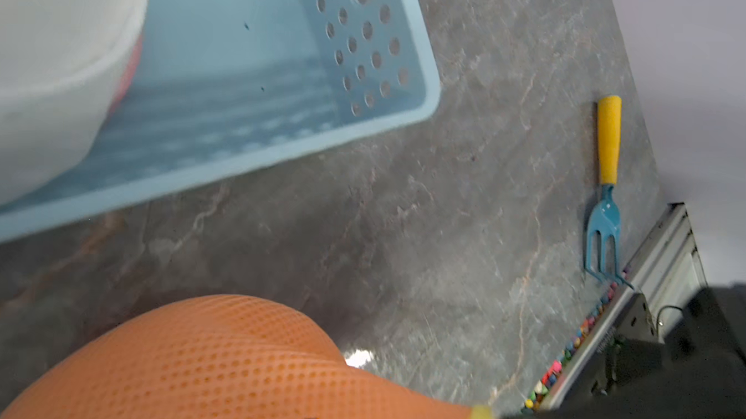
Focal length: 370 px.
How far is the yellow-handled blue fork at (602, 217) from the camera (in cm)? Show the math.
Physical span ≈ 20.3 cm
Edges: (601, 99), (604, 282)
Span in the image = √((604 − 601)² + (282 − 99)²) = 183 px
Depth = focal length × physical span / span in the image = 370 × 20.3 / 183 = 41.0 cm
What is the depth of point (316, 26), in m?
0.23
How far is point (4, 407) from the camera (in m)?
0.15
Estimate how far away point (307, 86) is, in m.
0.23
